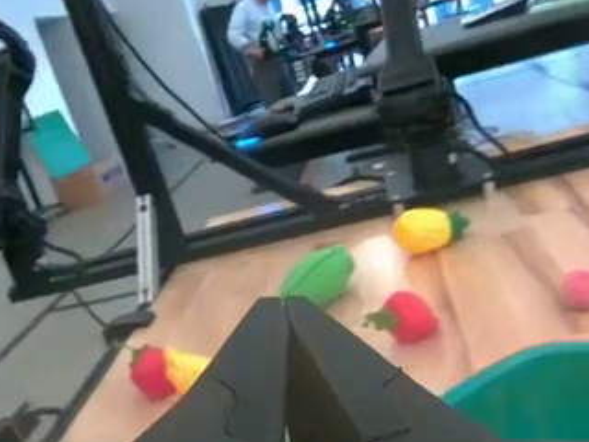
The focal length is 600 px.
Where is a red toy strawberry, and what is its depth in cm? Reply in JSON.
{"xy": [405, 317], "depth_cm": 46.4}
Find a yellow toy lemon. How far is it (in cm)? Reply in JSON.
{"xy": [429, 227], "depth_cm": 59.5}
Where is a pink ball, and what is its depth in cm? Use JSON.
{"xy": [580, 282], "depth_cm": 43.5}
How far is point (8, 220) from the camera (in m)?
0.855
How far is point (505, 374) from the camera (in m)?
0.256
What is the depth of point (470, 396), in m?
0.249
